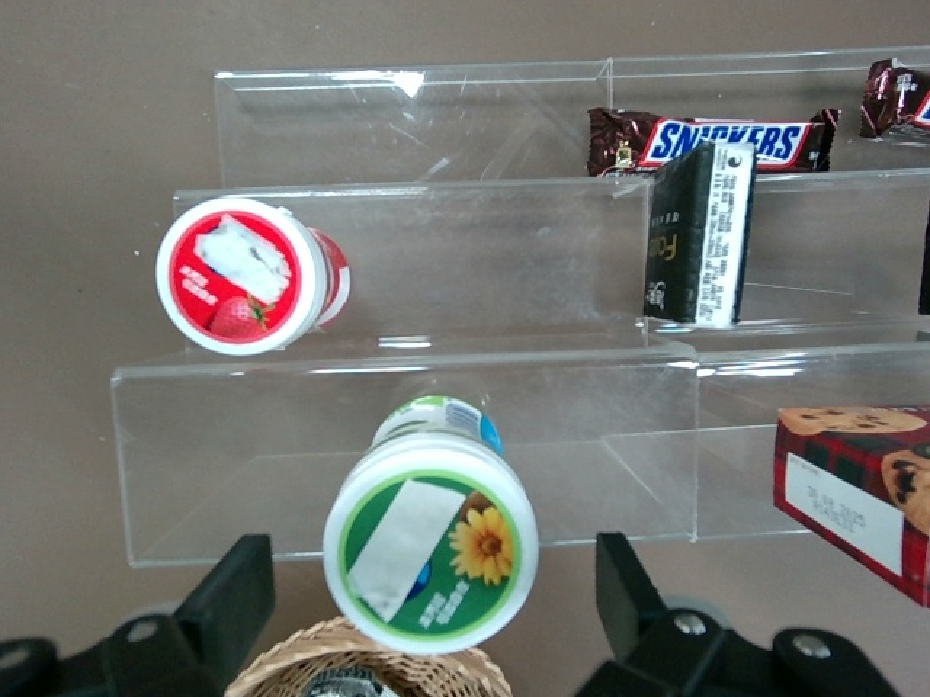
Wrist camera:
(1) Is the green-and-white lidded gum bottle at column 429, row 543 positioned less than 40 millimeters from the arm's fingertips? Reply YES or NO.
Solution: YES
